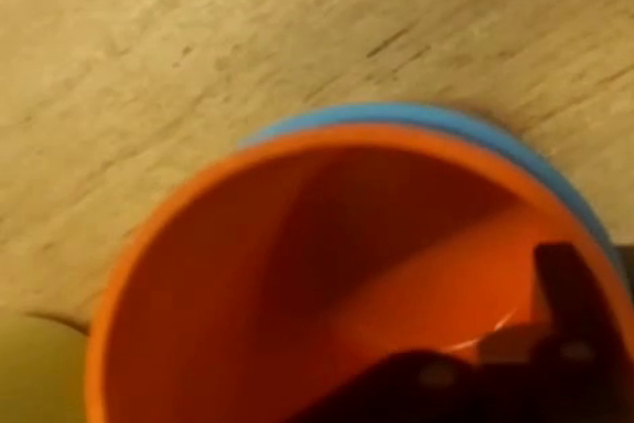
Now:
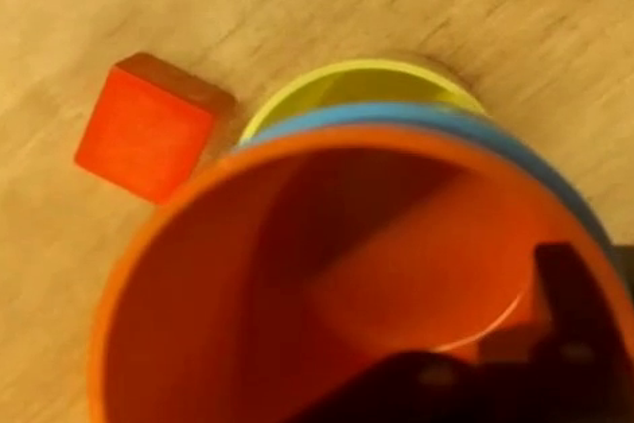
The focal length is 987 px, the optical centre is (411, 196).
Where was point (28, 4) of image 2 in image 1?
out of view
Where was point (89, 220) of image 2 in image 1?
out of view
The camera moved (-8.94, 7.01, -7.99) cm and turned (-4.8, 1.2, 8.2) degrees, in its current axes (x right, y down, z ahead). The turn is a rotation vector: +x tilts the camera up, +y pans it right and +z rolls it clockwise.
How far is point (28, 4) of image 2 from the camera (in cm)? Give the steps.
In image 1: out of view, so can't triangulate
Estimated depth: about 33.6 cm
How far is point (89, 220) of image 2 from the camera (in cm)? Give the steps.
In image 1: out of view, so can't triangulate
Estimated depth: about 35.7 cm
